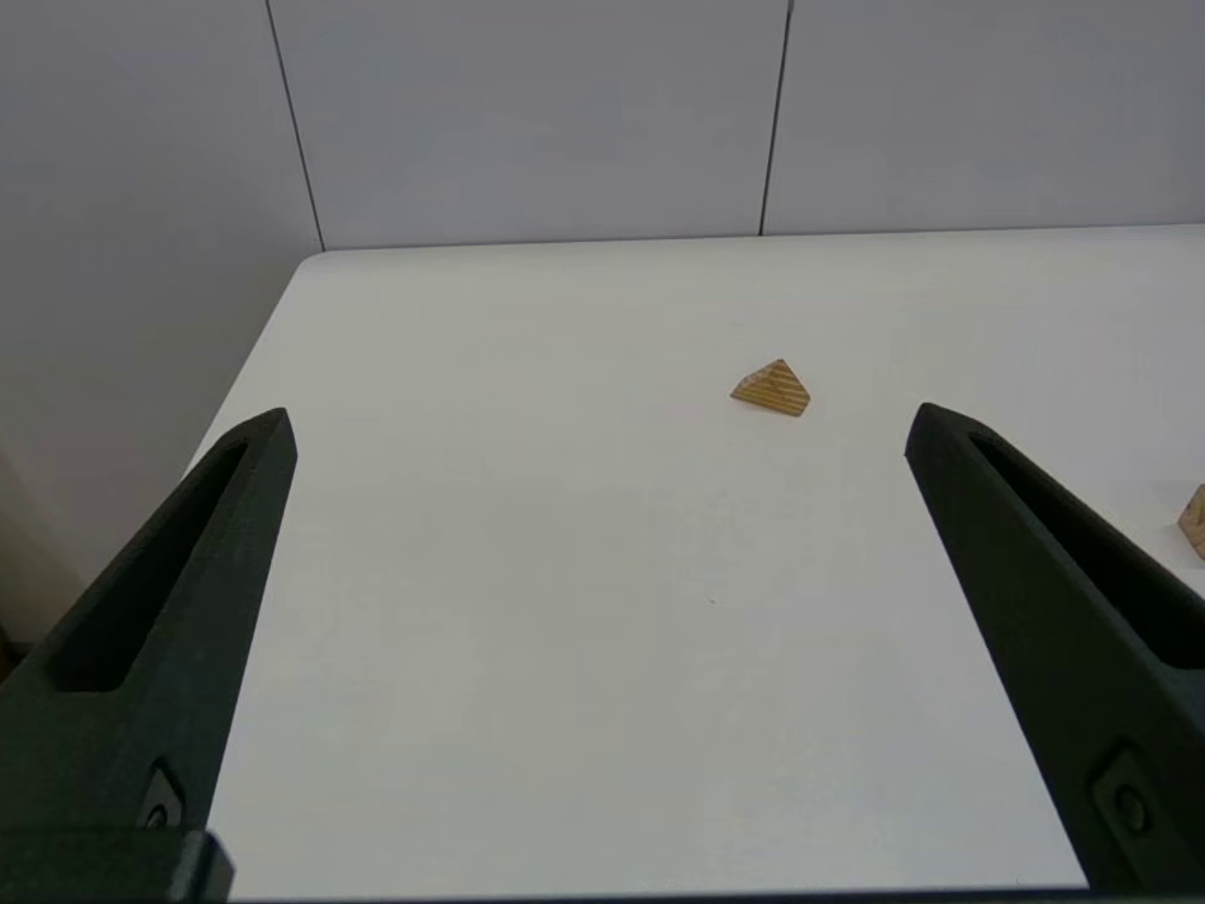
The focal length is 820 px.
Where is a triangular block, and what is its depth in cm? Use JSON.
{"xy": [775, 390], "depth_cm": 54.4}
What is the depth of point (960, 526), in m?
0.110
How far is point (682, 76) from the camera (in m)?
0.638
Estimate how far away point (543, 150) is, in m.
0.675
